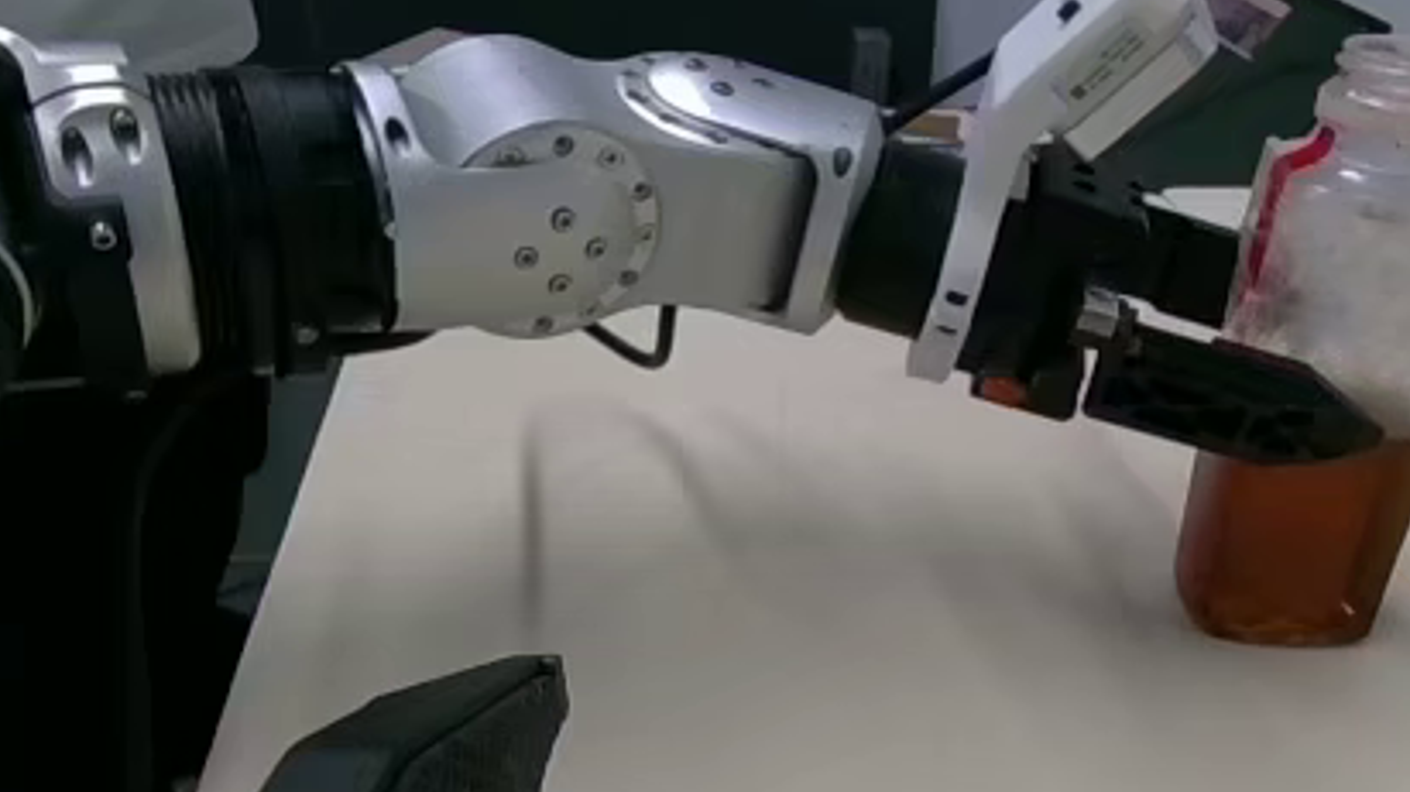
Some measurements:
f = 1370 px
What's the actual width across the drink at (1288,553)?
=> 58 millimeters.
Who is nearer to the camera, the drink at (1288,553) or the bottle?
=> The bottle.
